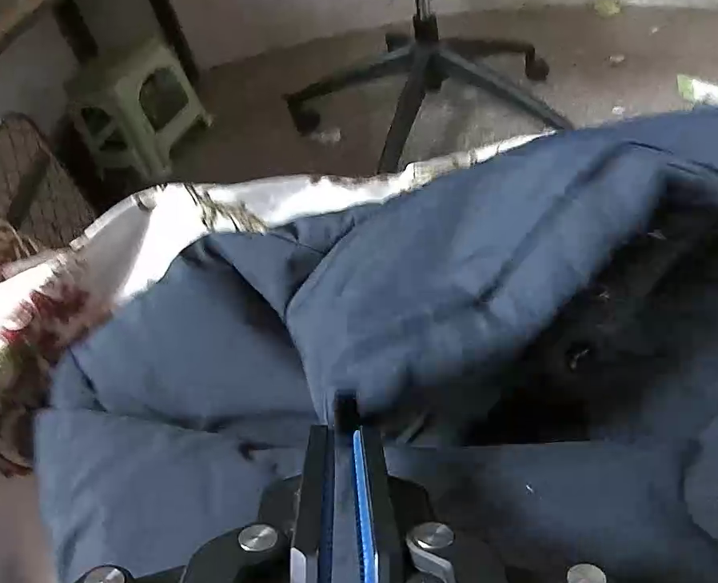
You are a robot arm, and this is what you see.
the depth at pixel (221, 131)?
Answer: Approximately 1171 mm.
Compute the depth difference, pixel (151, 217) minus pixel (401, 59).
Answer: Approximately -640 mm.
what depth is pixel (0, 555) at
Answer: Approximately 158 mm.
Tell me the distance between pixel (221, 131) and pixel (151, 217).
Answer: Approximately 986 mm.
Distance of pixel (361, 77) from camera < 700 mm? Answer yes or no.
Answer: No.
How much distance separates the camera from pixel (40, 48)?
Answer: Approximately 1048 mm.
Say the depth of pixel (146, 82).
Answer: Approximately 1046 mm.
